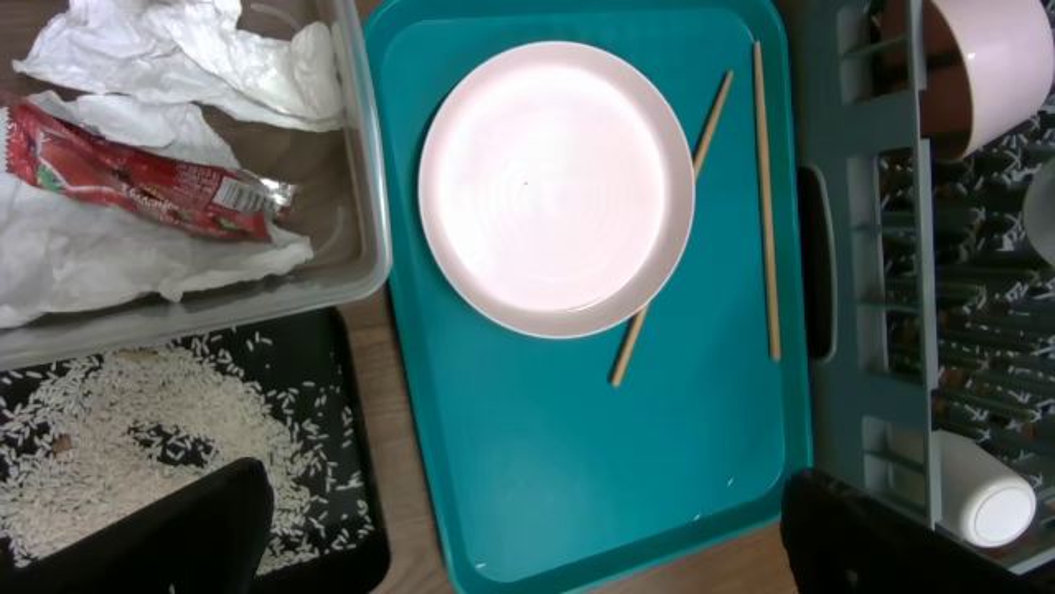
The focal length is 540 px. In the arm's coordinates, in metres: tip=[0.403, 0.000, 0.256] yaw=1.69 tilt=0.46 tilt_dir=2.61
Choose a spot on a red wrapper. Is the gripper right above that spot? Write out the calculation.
Red wrapper: at (215, 200)
Spot straight below the gripper: (410, 313)
Gap right in the image ≈ -0.102 m
Gap up in the image ≈ 0.065 m
Image right, in the arm's axes = (cos(yaw), sin(yaw)) = (cos(1.69), sin(1.69)) = (-0.119, 0.993)
Image up, in the arm's axes = (-sin(yaw), cos(yaw)) = (-0.993, -0.119)
Move = gap right × image right + gap up × image up = -0.102 × (-0.119, 0.993) + 0.065 × (-0.993, -0.119) = (-0.052, -0.109) m
Target = tip + move = (0.403, 0.000) + (-0.052, -0.109) = (0.351, -0.109) m
Length of the move = √((-0.052)² + (-0.109)²) = 0.121 m
Lined up (within 0.02 m)? 0.121 ≥ 0.02, so no
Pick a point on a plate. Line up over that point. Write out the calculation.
Plate: at (557, 182)
Spot straight below the gripper: (410, 313)
Gap right in the image ≈ 0.097 m
Gap up in the image ≈ 0.086 m
Image right, in the arm's axes = (cos(yaw), sin(yaw)) = (cos(1.69), sin(1.69)) = (-0.119, 0.993)
Image up, in the arm's axes = (-sin(yaw), cos(yaw)) = (-0.993, -0.119)
Move = gap right × image right + gap up × image up = 0.097 × (-0.119, 0.993) + 0.086 × (-0.993, -0.119) = (-0.097, 0.086) m
Target = tip + move = (0.403, 0.000) + (-0.097, 0.086) = (0.306, 0.086) m
Length of the move = √((-0.097)² + 0.086²) = 0.130 m
Lined up to begin with (within 0.02 m)? 0.130 ≥ 0.02, so no
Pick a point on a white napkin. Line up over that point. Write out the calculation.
White napkin: at (162, 51)
Spot straight below the gripper: (410, 313)
Gap right in the image ≈ -0.127 m
Gap up in the image ≈ 0.142 m
Image right, in the arm's axes = (cos(yaw), sin(yaw)) = (cos(1.69), sin(1.69)) = (-0.119, 0.993)
Image up, in the arm's axes = (-sin(yaw), cos(yaw)) = (-0.993, -0.119)
Move = gap right × image right + gap up × image up = -0.127 × (-0.119, 0.993) + 0.142 × (-0.993, -0.119) = (-0.126, -0.143) m
Target = tip + move = (0.403, 0.000) + (-0.126, -0.143) = (0.277, -0.143) m
Length of the move = √((-0.126)² + (-0.143)²) = 0.191 m
Lined up to begin with (within 0.02 m)? 0.191 ≥ 0.02, so no
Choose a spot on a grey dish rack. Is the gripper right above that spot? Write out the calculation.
Grey dish rack: at (961, 335)
Spot straight below the gripper: (410, 313)
Gap right in the image ≈ 0.401 m
Gap up in the image ≈ -0.019 m
Image right, in the arm's axes = (cos(yaw), sin(yaw)) = (cos(1.69), sin(1.69)) = (-0.119, 0.993)
Image up, in the arm's axes = (-sin(yaw), cos(yaw)) = (-0.993, -0.119)
Move = gap right × image right + gap up × image up = 0.401 × (-0.119, 0.993) + (-0.019) × (-0.993, -0.119) = (-0.029, 0.400) m
Target = tip + move = (0.403, 0.000) + (-0.029, 0.400) = (0.374, 0.400) m
Length of the move = √((-0.029)² + 0.400²) = 0.401 m
Lined up (within 0.02 m)? 0.401 ≥ 0.02, so no
